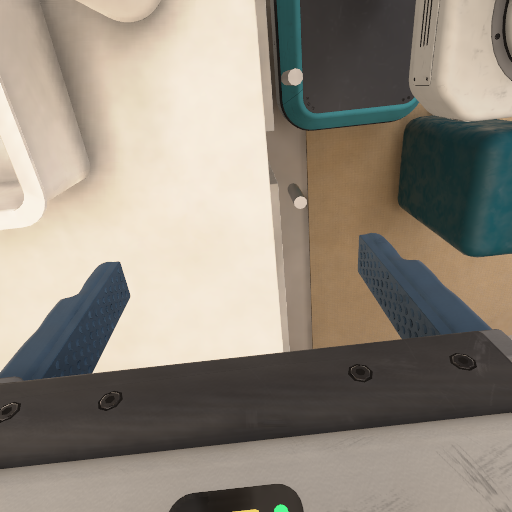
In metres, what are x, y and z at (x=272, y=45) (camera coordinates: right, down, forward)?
(0.056, -0.719, 1.172)

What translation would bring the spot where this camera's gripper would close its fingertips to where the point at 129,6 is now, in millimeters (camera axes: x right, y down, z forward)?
(-107, -229, 144)

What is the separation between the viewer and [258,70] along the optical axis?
392mm

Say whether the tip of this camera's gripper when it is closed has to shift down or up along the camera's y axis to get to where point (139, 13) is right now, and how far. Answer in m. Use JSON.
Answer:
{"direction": "up", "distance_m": 0.244}

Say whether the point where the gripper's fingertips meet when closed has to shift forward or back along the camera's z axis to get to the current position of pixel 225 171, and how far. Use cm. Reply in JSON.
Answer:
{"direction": "forward", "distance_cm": 27.8}

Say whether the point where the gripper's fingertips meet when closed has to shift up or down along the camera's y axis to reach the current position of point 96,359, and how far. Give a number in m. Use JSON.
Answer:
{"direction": "down", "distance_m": 0.033}

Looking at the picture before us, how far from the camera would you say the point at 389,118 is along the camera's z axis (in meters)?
1.089

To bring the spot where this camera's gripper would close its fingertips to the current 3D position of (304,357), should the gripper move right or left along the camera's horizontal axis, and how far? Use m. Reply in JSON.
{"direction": "right", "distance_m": 0.017}

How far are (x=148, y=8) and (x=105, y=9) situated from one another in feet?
0.190

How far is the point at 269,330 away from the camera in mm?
560

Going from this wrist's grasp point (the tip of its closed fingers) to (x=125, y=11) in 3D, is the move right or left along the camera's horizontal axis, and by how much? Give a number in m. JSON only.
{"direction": "left", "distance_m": 0.114}

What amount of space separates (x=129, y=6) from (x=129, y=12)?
0.057ft

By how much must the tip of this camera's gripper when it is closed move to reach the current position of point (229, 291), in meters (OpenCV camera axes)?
(-0.034, 0.049, 0.359)

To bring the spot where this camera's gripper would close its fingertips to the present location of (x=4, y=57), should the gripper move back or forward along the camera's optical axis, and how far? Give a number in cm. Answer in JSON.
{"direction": "forward", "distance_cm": 12.3}

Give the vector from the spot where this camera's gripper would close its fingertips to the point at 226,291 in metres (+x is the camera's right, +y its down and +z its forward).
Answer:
(-0.038, 0.049, 0.359)

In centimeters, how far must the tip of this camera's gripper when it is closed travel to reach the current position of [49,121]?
30.4

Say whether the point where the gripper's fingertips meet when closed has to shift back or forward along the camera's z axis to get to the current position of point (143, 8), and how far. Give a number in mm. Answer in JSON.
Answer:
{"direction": "forward", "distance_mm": 169}

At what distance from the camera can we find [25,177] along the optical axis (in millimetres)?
296

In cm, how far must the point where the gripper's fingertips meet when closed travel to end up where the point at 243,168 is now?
30.1
